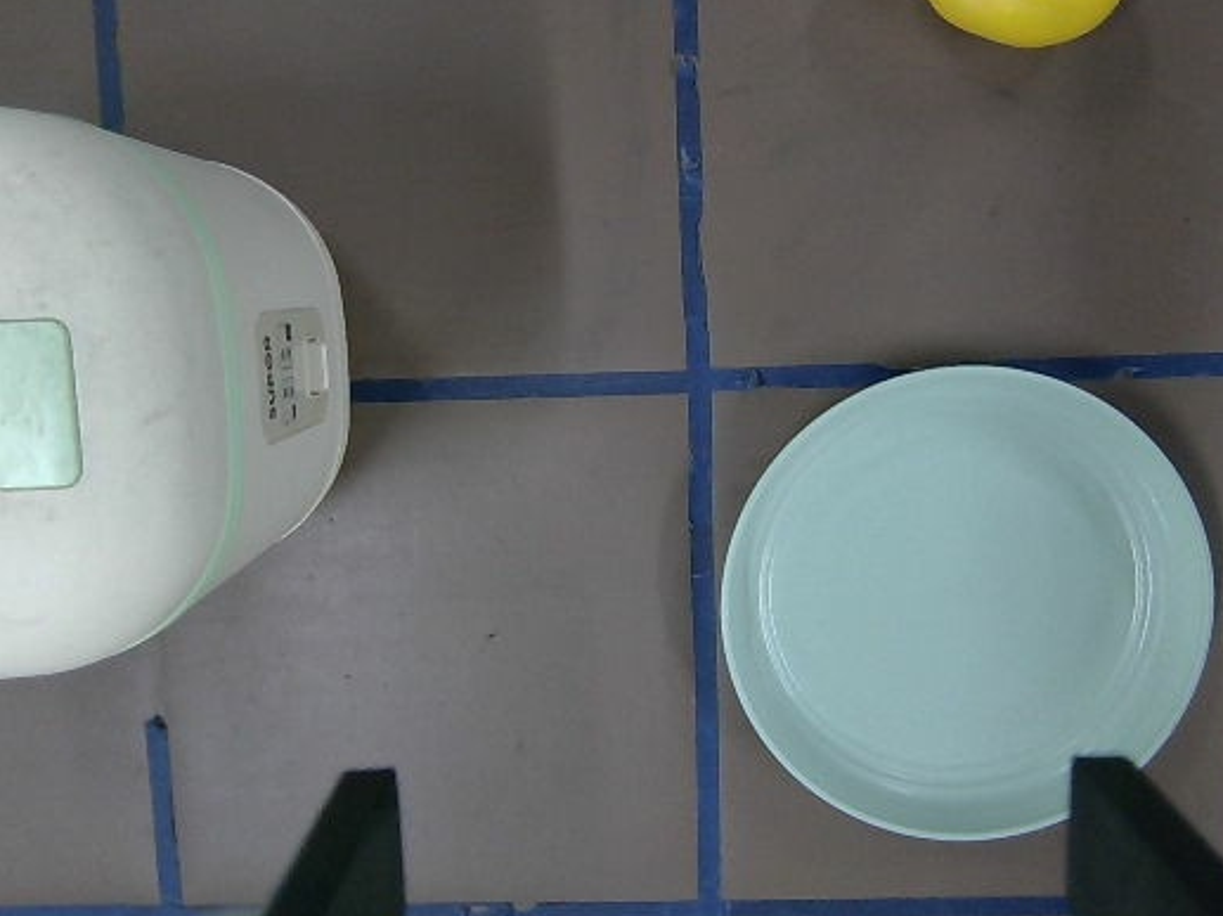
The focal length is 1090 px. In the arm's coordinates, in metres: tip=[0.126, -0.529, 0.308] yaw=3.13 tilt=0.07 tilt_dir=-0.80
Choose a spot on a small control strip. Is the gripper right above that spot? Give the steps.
Small control strip: at (296, 377)
Where the gripper would land: (710, 488)
Error right in the image ≈ -0.141 m
Error up in the image ≈ 0.054 m
Image right, in the arm's axes = (cos(yaw), sin(yaw)) = (cos(3.13), sin(3.13)) = (-1.000, 0.012)
Image up, in the arm's axes = (-sin(yaw), cos(yaw)) = (-0.012, -1.000)
Move = error right × image right + error up × image up = -0.141 × (-1.000, 0.012) + 0.054 × (-0.012, -1.000) = (0.140, -0.056) m
New position = tip + move = (0.126, -0.529) + (0.140, -0.056) = (0.266, -0.585) m
Distance to move = √(0.140² + (-0.056)²) = 0.151 m
Lined up (within 0.02 m)? 0.151 ≥ 0.02, so no
